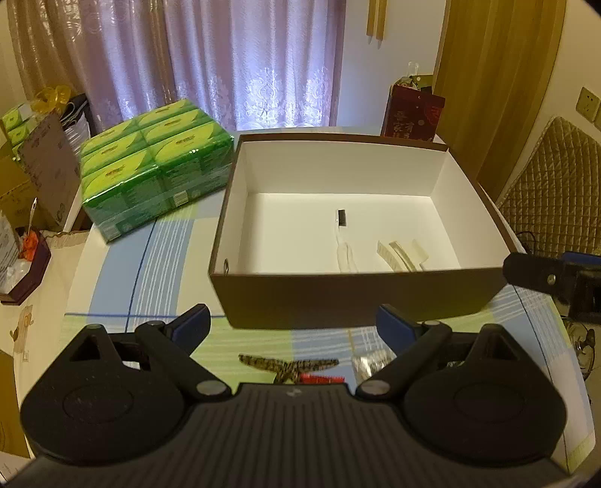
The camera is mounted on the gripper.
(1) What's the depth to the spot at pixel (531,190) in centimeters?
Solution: 69.3 cm.
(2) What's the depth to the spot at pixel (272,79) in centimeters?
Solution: 121.8 cm.
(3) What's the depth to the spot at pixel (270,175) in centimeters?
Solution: 43.6 cm.
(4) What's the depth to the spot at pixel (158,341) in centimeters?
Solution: 7.7 cm.
